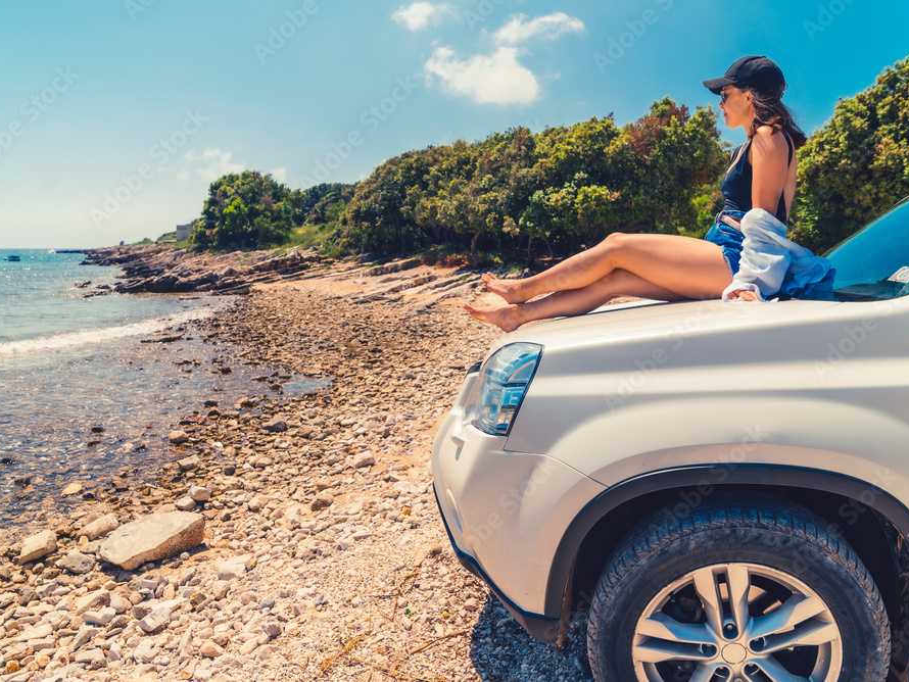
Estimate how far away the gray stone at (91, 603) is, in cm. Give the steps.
Edge pixels: (76, 606), (110, 595)
Physical span ~ 26.4 cm
Span in the image = sqrt((110 - 76)**2 + (606 - 595)**2) = 36 px
Focal length ~ 510 px
Depth = focal length * physical span / span in the image = 510 * 26.4 / 36 = 374.0 cm
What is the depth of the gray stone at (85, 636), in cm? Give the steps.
Edge pixels: (73, 648), (97, 627)
Physical span ~ 21.0 cm
Span in the image = sqrt((97 - 73)**2 + (648 - 627)**2) = 32 px
Depth = focal length * physical span / span in the image = 510 * 21.0 / 32 = 334.7 cm
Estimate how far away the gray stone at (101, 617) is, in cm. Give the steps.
Edge pixels: (82, 619), (116, 611)
Physical span ~ 23.6 cm
Span in the image = sqrt((116 - 82)**2 + (619 - 611)**2) = 35 px
Depth = focal length * physical span / span in the image = 510 * 23.6 / 35 = 343.9 cm
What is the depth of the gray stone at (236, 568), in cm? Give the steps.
Edge pixels: (217, 571), (256, 561)
Physical span ~ 31.1 cm
Span in the image = sqrt((256 - 217)**2 + (571 - 561)**2) = 40 px
Depth = focal length * physical span / span in the image = 510 * 31.1 / 40 = 396.5 cm
